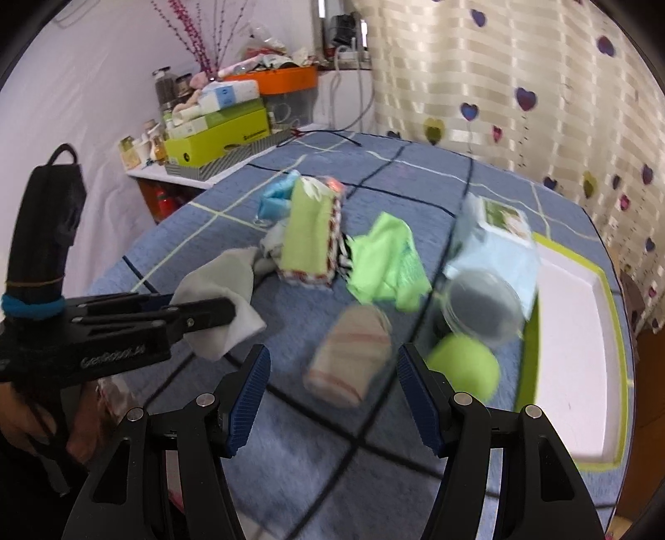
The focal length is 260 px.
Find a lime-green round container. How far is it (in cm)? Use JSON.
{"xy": [465, 365], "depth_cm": 13.7}
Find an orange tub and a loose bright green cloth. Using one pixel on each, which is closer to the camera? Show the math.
Orange tub: at (276, 79), depth ≈ 52.9 cm
Loose bright green cloth: at (386, 261), depth ≈ 23.5 cm
Depths: 23.5 < 52.9
Closer: loose bright green cloth
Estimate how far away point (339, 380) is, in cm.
15.5
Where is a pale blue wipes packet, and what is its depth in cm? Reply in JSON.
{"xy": [494, 245], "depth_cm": 20.0}
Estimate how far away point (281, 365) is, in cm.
20.6
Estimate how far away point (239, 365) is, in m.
0.206
